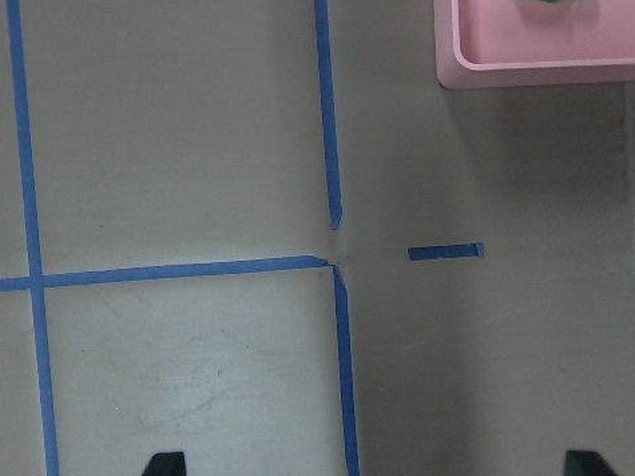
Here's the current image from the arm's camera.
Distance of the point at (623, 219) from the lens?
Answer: Around 49.3 cm
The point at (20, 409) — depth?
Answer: Around 50.1 cm
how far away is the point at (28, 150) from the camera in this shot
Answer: Around 49.4 cm
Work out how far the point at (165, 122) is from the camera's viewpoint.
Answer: Around 49.3 cm
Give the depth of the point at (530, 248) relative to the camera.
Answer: Around 49.4 cm
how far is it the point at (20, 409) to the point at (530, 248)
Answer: Around 42.8 cm
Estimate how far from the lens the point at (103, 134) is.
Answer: Around 49.3 cm
